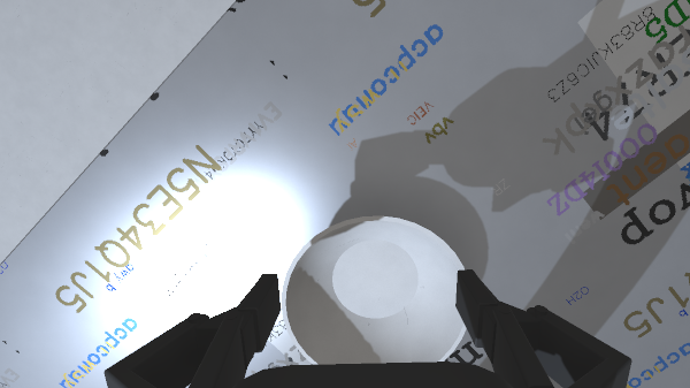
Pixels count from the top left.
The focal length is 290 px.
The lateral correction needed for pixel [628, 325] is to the right.
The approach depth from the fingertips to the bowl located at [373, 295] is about 6.4 cm.
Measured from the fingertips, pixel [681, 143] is 24.5 cm away.
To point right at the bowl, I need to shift 0.5 cm right and 4.5 cm down.
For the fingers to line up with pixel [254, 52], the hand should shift 7.6 cm left.
